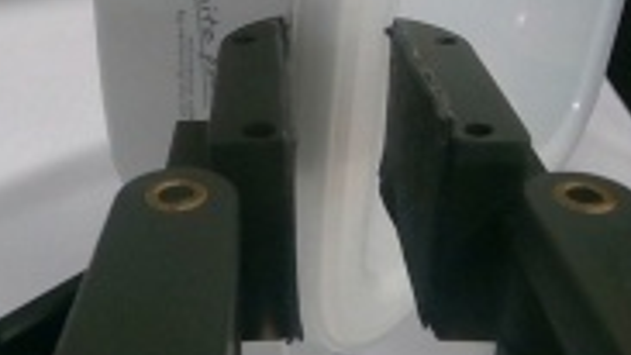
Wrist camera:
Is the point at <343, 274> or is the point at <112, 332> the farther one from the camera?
point at <343, 274>
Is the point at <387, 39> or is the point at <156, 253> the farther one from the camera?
point at <387, 39>
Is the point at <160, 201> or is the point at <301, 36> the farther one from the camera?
point at <301, 36>
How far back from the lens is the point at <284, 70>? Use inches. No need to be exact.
4
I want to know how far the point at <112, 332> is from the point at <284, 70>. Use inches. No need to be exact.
2
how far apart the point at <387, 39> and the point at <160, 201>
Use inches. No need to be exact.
2
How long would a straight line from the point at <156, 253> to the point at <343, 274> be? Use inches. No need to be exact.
2
